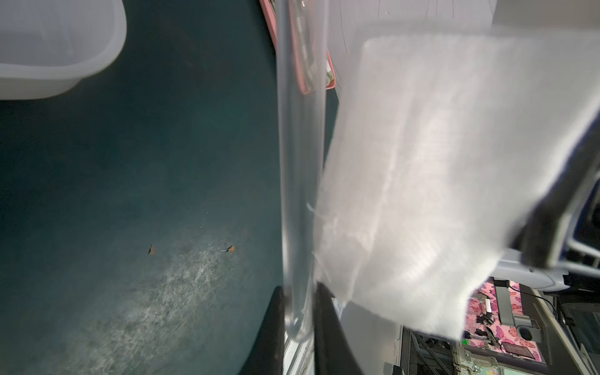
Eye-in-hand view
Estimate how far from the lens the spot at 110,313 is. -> Roughly 15.5 centimetres from the viewpoint.
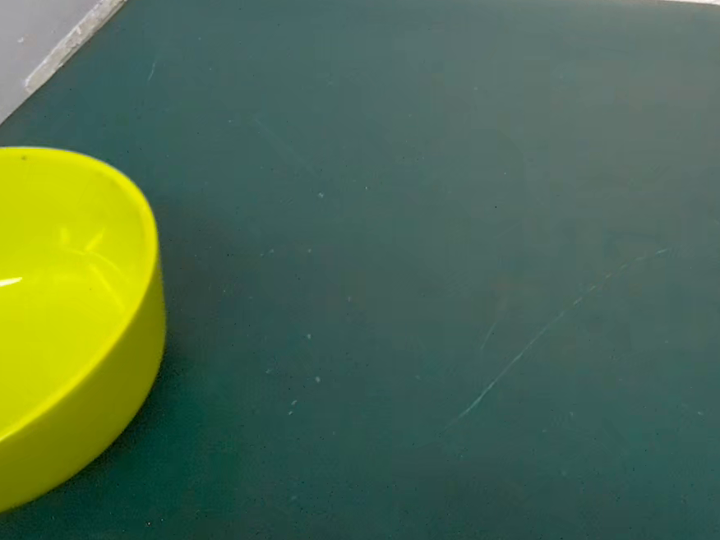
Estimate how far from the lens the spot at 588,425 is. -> Roughly 16.8 centimetres from the viewpoint.
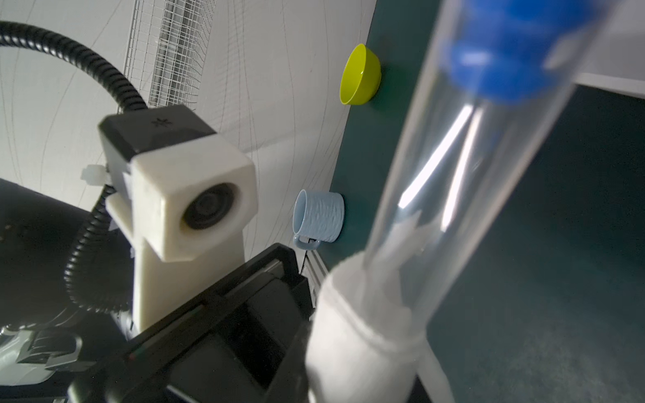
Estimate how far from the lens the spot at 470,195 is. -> Roughly 7.8 centimetres from the viewpoint.
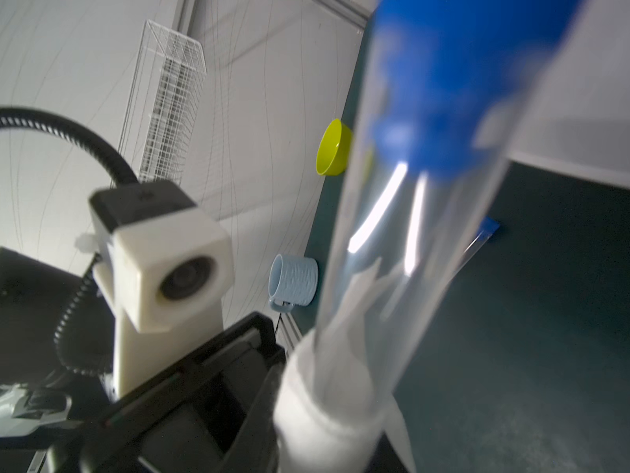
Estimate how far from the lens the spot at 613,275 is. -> Roughly 18.1 centimetres from the viewpoint.
